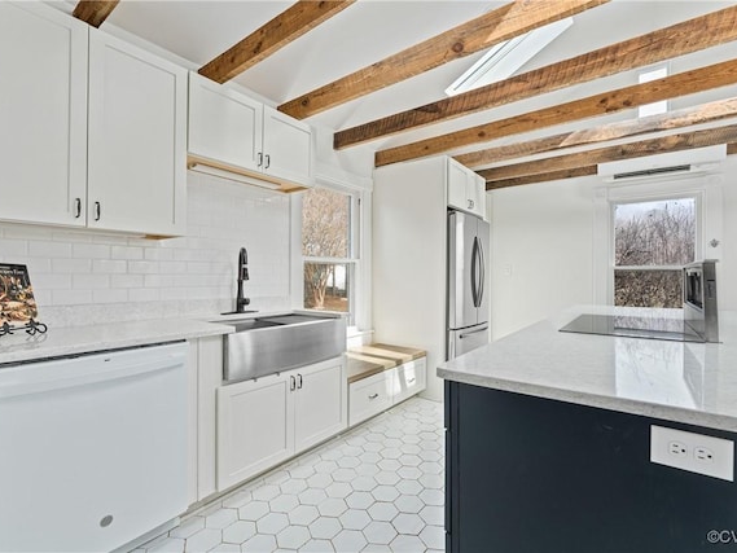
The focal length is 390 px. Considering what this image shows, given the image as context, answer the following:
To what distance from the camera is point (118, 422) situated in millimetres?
1564

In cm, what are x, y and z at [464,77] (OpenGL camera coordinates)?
(87, 180, -348)

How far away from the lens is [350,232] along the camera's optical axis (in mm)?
3882

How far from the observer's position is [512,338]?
164 cm

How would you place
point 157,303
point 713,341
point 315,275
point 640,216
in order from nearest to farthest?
point 713,341
point 157,303
point 315,275
point 640,216

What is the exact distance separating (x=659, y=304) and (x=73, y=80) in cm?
533

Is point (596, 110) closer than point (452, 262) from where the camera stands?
Yes

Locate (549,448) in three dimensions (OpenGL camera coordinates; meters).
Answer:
(0.49, -0.46, -1.03)

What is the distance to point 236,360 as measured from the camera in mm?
2019

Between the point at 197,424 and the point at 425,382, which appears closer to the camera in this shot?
the point at 197,424

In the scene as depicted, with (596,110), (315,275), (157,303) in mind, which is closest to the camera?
(157,303)

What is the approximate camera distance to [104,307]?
80.3 inches

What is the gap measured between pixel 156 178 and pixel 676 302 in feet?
16.6

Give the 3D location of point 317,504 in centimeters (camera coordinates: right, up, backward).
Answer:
(-26, -119, -203)

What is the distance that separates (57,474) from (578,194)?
5068 millimetres

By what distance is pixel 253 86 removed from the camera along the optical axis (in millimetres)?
2803

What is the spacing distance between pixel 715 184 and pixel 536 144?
1984mm

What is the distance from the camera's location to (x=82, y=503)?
1471 mm

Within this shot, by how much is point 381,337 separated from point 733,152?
3809 mm

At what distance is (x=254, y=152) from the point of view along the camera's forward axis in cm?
242

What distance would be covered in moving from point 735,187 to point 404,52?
12.4 feet

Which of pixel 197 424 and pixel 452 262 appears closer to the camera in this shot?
pixel 197 424

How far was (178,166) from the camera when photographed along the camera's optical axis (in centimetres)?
207
